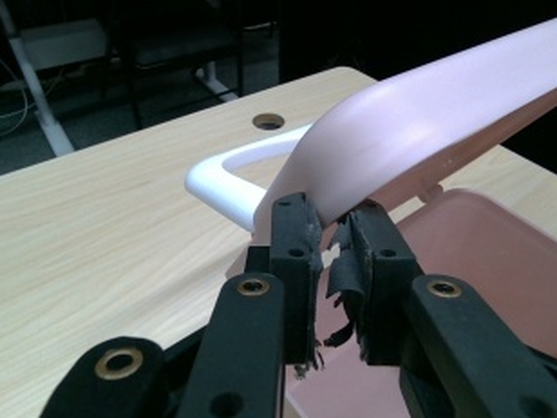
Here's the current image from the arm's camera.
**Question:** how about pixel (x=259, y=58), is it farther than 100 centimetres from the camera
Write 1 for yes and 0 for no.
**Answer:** 1

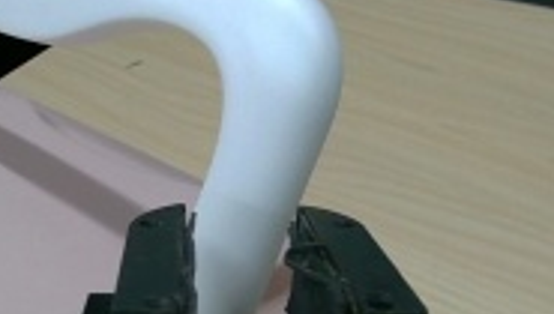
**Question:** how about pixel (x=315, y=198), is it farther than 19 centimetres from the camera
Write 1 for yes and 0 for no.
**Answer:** 1

